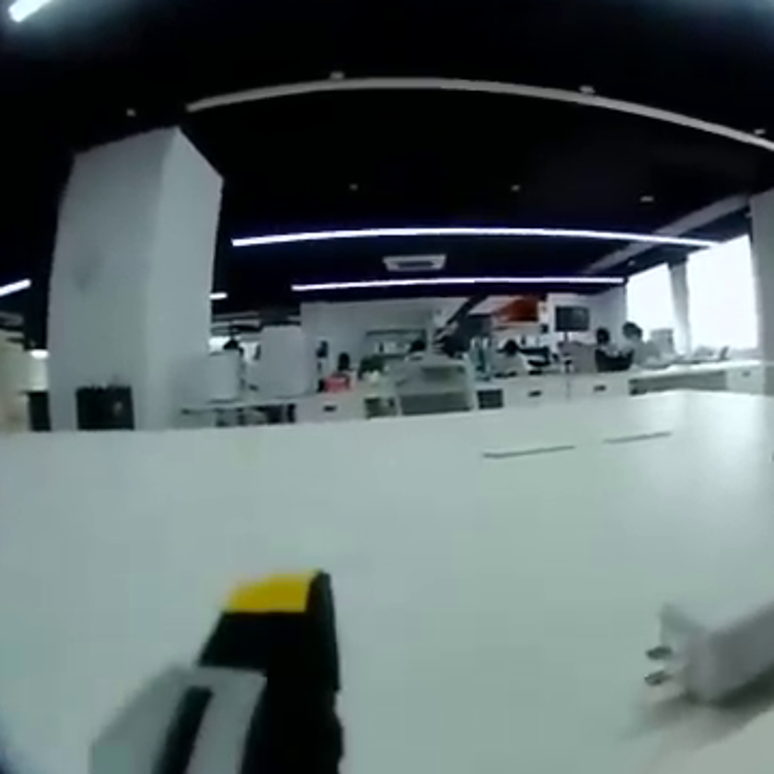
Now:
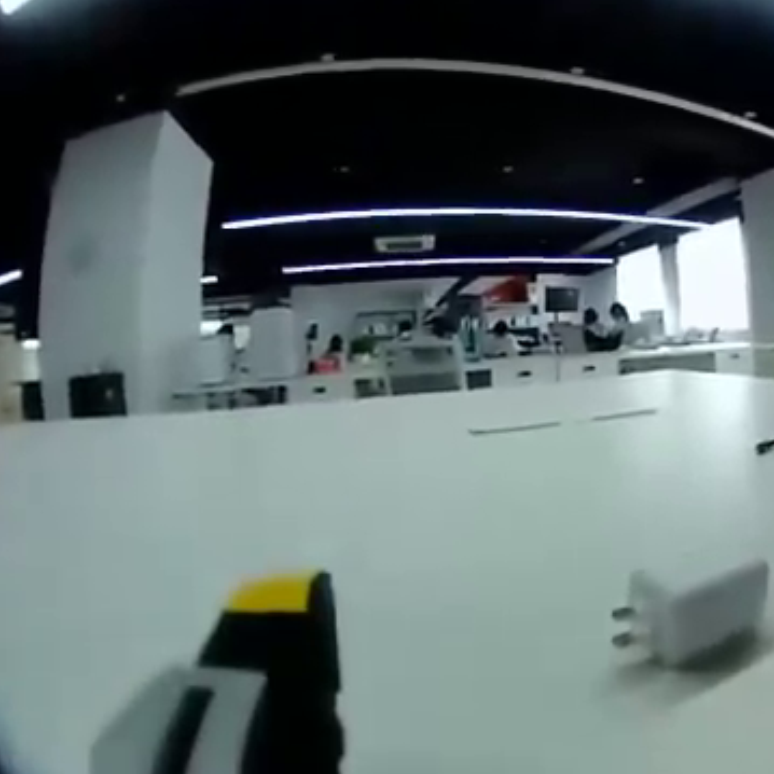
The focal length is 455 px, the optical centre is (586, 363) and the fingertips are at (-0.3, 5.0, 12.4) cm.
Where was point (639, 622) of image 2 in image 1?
[674, 660]
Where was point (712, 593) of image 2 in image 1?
[750, 628]
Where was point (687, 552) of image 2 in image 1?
[714, 581]
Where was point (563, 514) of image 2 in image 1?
[581, 541]
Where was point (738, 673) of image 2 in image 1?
out of view
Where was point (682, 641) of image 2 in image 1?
[719, 678]
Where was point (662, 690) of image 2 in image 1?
[696, 727]
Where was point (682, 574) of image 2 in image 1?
[716, 608]
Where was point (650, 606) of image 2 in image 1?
[685, 644]
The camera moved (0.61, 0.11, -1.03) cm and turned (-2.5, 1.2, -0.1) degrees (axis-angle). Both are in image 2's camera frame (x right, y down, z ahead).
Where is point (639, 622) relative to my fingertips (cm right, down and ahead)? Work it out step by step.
In image 1: (674, 660)
Lens distortion: too large to triangulate
Depth ~ 14.9 cm
Right of the camera ~ 2.0 cm
Down from the camera ~ 9.6 cm
Offset = (right, down, depth) - fingertips = (2.0, 9.6, 14.9) - (-0.3, 5.0, 12.4) = (2.3, 4.6, 2.5) cm
Between the fingers? no
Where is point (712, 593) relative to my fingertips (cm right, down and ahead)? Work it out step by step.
In image 1: (750, 628)
Lens distortion: too large to triangulate
Depth ~ 14.3 cm
Right of the camera ~ 4.5 cm
Down from the camera ~ 8.2 cm
Offset = (right, down, depth) - fingertips = (4.5, 8.2, 14.3) - (-0.3, 5.0, 12.4) = (4.8, 3.2, 1.9) cm
Between the fingers? no
